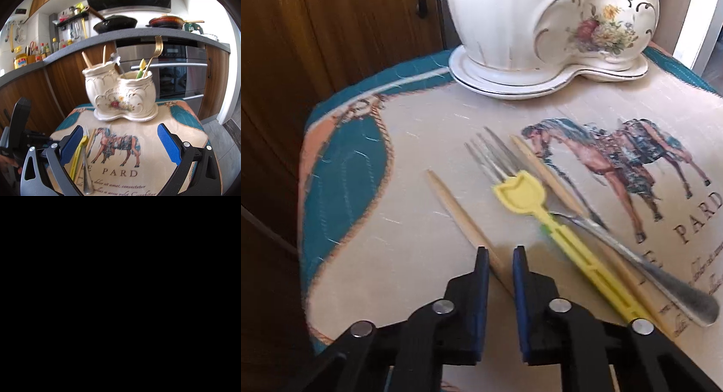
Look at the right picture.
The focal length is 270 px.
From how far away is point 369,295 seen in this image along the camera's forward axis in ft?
0.40

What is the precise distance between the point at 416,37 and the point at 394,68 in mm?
175

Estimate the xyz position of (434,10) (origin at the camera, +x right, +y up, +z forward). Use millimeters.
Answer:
(-77, 277, 325)

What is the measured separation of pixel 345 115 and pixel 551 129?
164mm

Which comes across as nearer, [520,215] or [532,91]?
[520,215]

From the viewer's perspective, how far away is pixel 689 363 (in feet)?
0.14

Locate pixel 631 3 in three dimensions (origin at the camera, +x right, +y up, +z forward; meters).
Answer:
(0.101, 0.133, 0.126)

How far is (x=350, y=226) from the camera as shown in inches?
5.62

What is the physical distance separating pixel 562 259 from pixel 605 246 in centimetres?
2.6

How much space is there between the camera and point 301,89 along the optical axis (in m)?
0.30

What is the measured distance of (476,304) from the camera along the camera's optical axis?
0.08m

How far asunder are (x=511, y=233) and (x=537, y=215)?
0.02 meters

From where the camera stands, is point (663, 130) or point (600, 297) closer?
point (600, 297)

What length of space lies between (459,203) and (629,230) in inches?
3.90

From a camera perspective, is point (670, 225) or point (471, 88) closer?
point (670, 225)

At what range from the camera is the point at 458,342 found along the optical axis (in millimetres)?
68

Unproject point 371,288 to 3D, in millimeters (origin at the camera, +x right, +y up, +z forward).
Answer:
(-58, -48, 124)

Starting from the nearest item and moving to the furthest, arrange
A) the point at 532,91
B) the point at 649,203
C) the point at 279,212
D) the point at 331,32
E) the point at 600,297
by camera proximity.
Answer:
the point at 600,297 → the point at 649,203 → the point at 532,91 → the point at 331,32 → the point at 279,212

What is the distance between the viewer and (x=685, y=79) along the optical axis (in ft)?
0.71

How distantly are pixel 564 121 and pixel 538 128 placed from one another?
0.02m

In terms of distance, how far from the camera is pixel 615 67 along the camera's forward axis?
181 millimetres

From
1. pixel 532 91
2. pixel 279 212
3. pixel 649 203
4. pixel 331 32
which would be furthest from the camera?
pixel 279 212

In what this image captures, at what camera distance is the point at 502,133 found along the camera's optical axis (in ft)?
0.58
